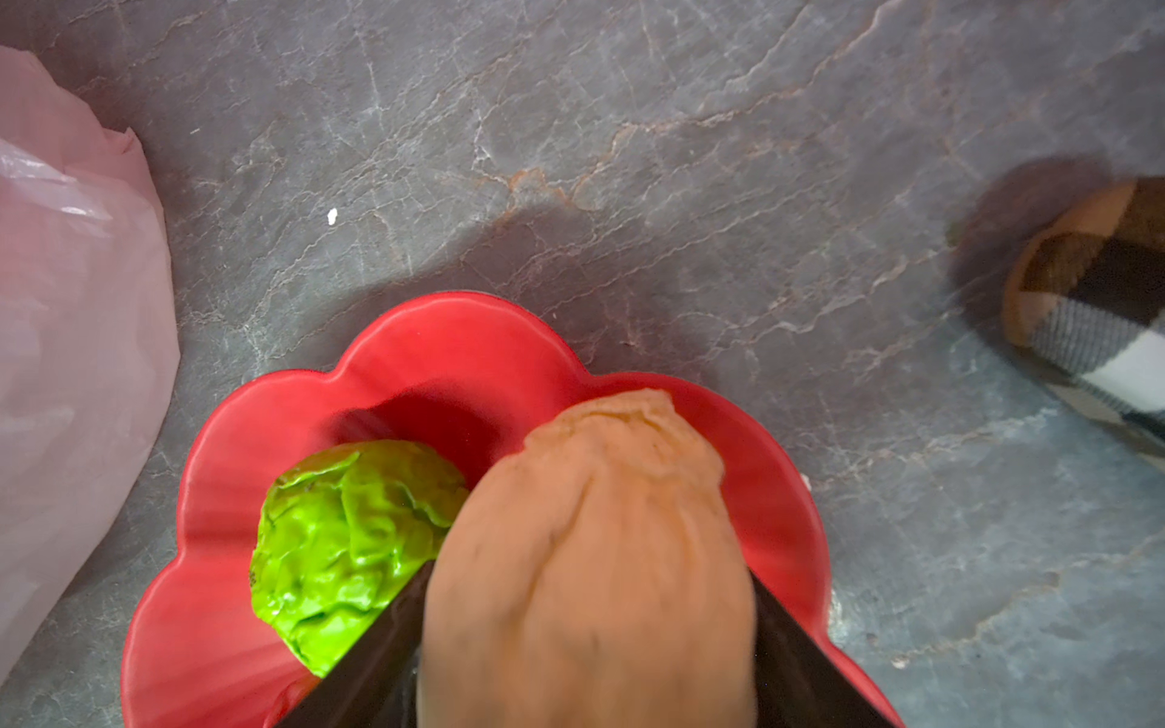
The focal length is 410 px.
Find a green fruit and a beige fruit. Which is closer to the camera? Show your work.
Green fruit: at (340, 542), depth ≈ 11.6 cm
Beige fruit: at (592, 535), depth ≈ 7.2 cm
Compare the depths: 7.2 < 11.6
Answer: beige fruit
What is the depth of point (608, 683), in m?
0.06
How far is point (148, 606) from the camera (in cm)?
14.9
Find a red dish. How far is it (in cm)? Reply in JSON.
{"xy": [442, 352], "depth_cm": 14.1}
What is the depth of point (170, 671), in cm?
15.4
